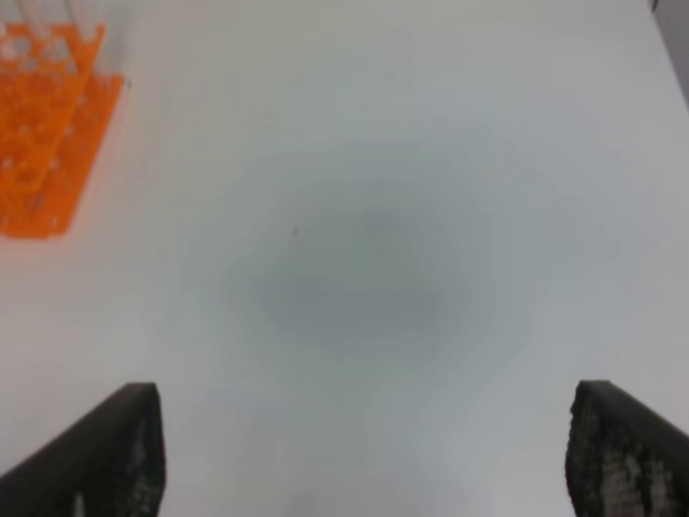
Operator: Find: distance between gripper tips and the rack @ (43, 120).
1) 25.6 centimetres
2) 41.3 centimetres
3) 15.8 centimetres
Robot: 2
